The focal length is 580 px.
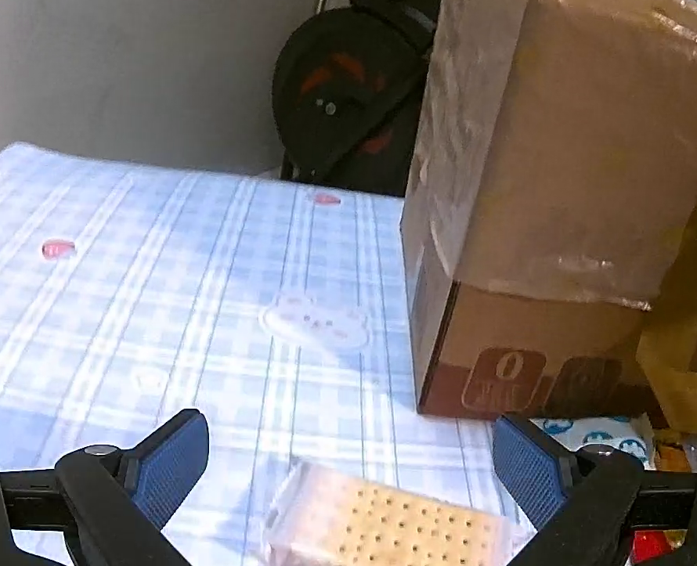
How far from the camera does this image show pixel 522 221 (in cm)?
24.3

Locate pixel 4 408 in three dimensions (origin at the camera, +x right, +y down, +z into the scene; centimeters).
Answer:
(-17.9, 6.5, 26.2)

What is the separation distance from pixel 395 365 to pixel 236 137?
1.206 metres

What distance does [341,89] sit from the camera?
127.9cm

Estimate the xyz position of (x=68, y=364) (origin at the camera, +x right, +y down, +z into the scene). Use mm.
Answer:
(-156, 45, 298)

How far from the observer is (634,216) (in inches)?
9.13

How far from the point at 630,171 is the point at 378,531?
7.20 inches

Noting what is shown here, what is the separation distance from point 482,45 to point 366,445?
202 mm

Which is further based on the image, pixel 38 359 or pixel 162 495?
pixel 38 359

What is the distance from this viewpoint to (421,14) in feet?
3.664

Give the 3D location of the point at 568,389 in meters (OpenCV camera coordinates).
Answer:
(0.116, 0.056, 0.291)

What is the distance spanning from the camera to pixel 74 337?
1.039ft

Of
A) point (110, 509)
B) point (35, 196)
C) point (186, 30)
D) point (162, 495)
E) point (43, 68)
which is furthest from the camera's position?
point (186, 30)

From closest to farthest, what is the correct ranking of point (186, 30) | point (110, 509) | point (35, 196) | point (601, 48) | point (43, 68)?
point (110, 509), point (601, 48), point (35, 196), point (43, 68), point (186, 30)

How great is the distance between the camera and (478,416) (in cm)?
30.8

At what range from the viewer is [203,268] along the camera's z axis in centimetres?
39.3

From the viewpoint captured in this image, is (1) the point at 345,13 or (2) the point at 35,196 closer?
(2) the point at 35,196

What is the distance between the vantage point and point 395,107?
48.45 inches

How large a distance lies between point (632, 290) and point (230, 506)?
20.9 cm

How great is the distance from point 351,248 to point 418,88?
0.843 metres

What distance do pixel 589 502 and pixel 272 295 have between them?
12.37 inches

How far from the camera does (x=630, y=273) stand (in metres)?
0.247

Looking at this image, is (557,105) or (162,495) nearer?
(162,495)
